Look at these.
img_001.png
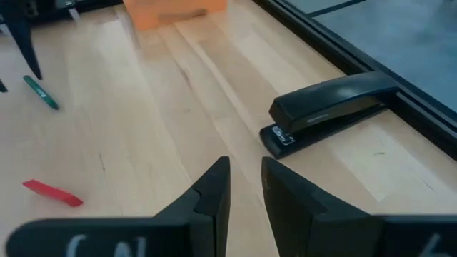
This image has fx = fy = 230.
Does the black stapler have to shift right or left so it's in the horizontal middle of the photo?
left
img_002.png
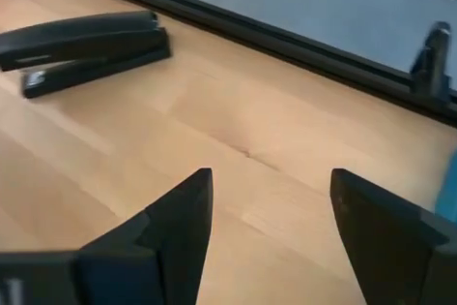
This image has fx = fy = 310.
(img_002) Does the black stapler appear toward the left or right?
left
